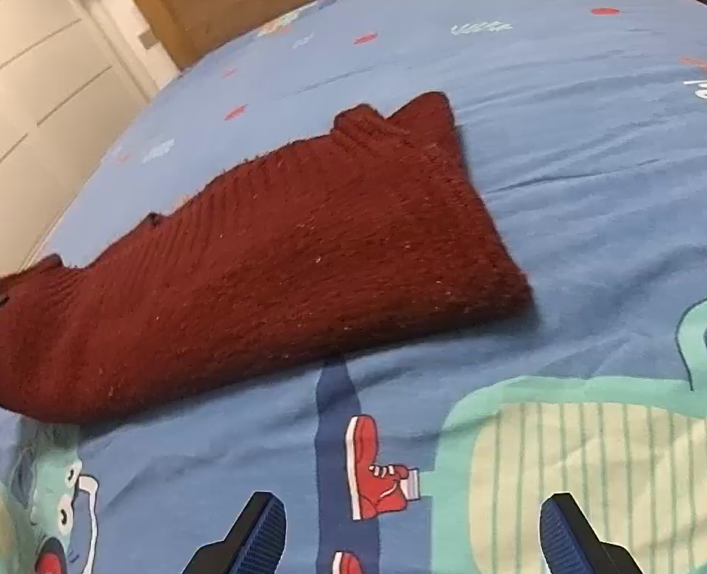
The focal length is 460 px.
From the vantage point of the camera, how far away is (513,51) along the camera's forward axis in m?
0.449

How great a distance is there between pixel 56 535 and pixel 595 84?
562 millimetres

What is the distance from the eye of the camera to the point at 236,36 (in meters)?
1.635

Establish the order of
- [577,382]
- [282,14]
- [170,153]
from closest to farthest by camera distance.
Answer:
[577,382]
[170,153]
[282,14]

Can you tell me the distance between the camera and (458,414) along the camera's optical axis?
187 mm

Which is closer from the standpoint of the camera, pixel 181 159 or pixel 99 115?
pixel 181 159

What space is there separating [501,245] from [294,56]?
0.780m

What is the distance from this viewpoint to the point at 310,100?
1.854ft

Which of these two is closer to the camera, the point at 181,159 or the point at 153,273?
the point at 153,273

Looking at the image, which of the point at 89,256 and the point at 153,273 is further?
the point at 89,256

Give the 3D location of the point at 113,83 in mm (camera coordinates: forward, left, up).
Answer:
(1701, 1050, 923)

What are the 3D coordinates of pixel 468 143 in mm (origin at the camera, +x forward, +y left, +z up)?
(335, -83, 111)

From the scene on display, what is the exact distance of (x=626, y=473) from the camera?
0.457 feet

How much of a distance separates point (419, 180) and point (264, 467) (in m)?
0.171

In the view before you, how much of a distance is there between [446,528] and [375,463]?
4.3 cm

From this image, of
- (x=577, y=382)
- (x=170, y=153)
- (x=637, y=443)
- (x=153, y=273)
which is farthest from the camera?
(x=170, y=153)

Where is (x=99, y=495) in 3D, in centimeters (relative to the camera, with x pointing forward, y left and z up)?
(26.1, 17.9, -12.9)

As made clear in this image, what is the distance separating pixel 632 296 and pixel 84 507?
361 millimetres

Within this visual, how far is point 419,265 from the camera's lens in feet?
0.713

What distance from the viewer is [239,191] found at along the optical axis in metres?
0.354

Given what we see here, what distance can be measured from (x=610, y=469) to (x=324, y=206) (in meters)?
0.212

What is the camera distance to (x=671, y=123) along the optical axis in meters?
0.267

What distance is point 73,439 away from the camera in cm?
31.4
